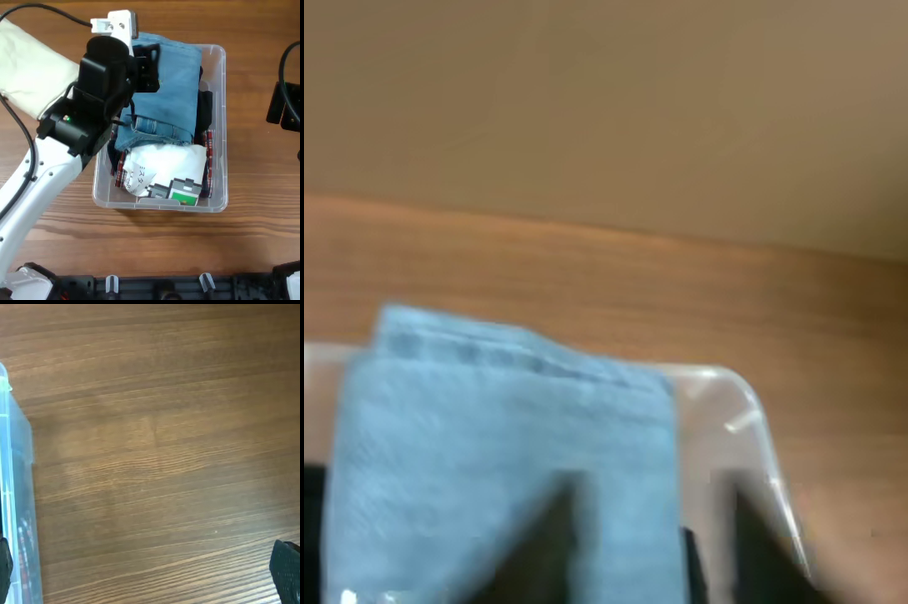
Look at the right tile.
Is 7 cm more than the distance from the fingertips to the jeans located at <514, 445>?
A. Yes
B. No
B.
